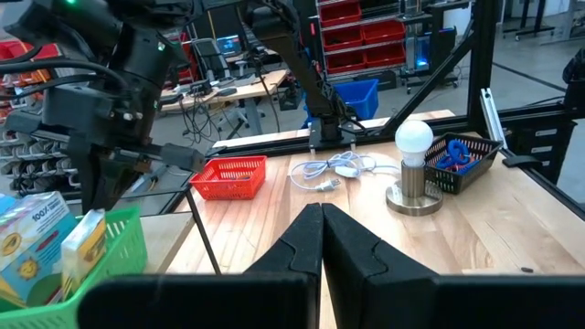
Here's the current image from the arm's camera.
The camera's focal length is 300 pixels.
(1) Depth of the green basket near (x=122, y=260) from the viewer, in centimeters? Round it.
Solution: 28 centimeters.
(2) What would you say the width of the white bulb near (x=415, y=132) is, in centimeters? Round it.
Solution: 6 centimeters.
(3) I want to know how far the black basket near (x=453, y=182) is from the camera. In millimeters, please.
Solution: 523 millimeters.
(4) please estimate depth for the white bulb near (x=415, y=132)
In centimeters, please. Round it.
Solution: 47 centimeters.
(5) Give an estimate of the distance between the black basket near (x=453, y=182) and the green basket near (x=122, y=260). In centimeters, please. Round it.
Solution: 51 centimeters.
